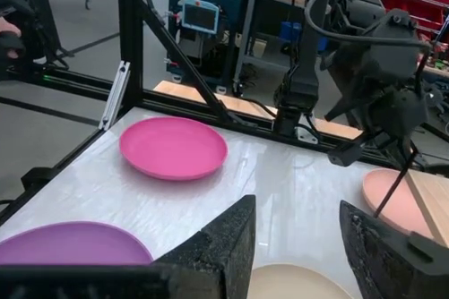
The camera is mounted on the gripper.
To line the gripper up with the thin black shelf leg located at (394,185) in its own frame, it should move 18.9 centimetres to the right and 14.6 centimetres down.
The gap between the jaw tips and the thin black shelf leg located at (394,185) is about 38.9 centimetres.
